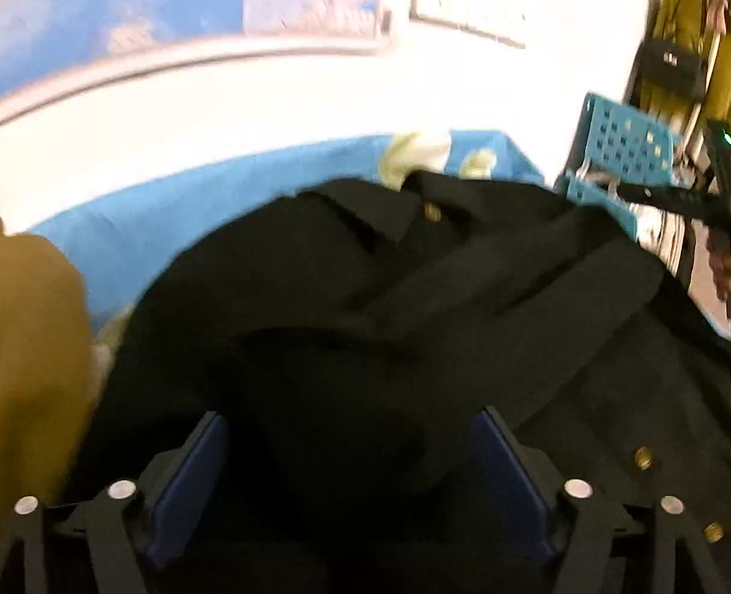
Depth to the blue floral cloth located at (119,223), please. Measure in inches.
Approximately 9.7 inches.
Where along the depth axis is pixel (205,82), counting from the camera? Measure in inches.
Approximately 9.6 inches.
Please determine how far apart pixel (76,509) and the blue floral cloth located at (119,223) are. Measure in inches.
It comes to 10.1 inches.
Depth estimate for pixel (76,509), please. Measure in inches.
2.2 inches, roughly.
